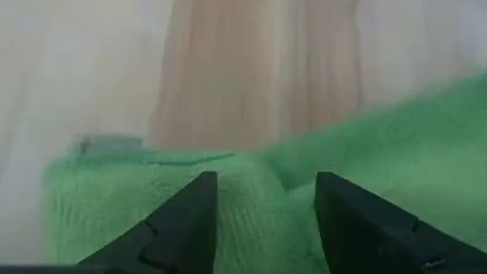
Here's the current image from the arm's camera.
Q: Is the cloth at pixel (x=486, y=154) on the gripper's line, within 1.4 in?
(A) No
(B) Yes
A: A
Q: What distance separates the cloth at pixel (x=486, y=154) from the camera?
(A) 5.4 in
(B) 9.1 in
A: A
